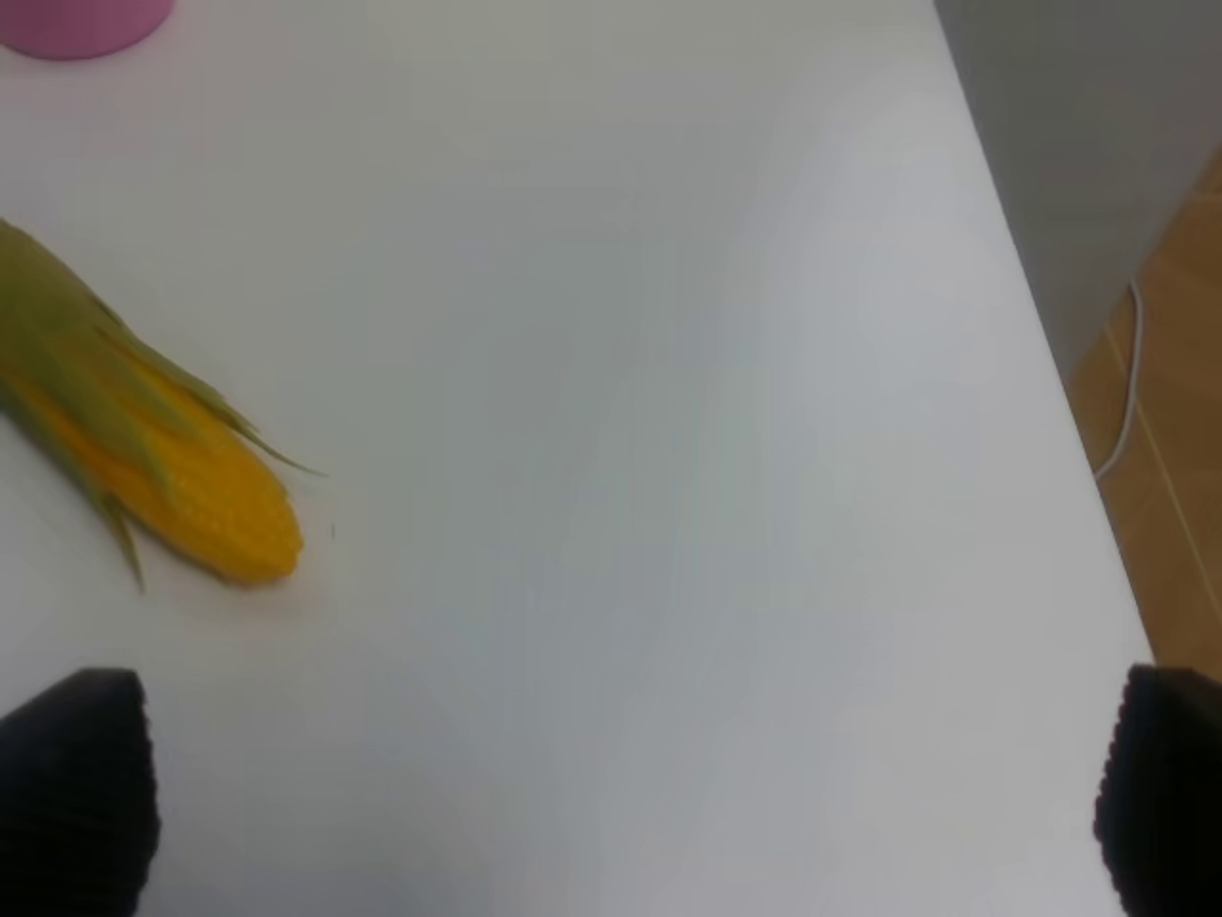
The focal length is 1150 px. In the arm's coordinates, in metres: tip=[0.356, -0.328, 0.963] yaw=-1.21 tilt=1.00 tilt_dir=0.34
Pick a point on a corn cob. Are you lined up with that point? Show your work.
Corn cob: at (146, 461)
Where the gripper would land if lowered vertically: below the picture
Error right in the picture ≈ -0.151 m
Error up in the picture ≈ 0.176 m
Picture right, in the arm's axes = (cos(yaw), sin(yaw)) = (cos(-1.21), sin(-1.21)) = (0.353, -0.936)
Picture up, in the arm's axes = (-sin(yaw), cos(yaw)) = (0.936, 0.353)
Move = error right × picture right + error up × picture up = -0.151 × (0.353, -0.936) + 0.176 × (0.936, 0.353) = (0.111, 0.203) m
Target = tip + move = (0.356, -0.328) + (0.111, 0.203) = (0.467, -0.125) m
Length of the move = √(0.111² + 0.203²) = 0.231 m
Lined up (within 0.02 m)? 0.231 ≥ 0.02, so no
